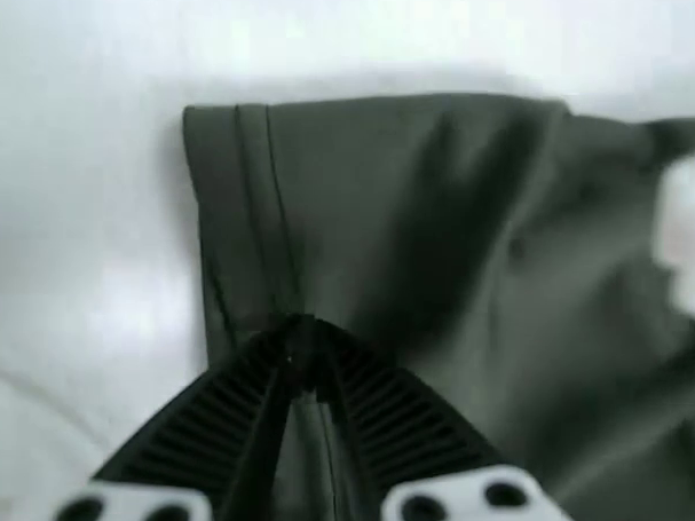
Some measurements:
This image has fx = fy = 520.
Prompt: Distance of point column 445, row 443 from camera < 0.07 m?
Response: No.

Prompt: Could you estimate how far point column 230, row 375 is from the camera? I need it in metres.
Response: 0.105

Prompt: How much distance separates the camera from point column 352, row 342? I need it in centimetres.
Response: 11.8

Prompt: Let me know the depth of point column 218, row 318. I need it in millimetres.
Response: 146

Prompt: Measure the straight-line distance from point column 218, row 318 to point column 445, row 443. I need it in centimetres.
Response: 8.0

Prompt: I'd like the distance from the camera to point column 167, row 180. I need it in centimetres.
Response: 13.0

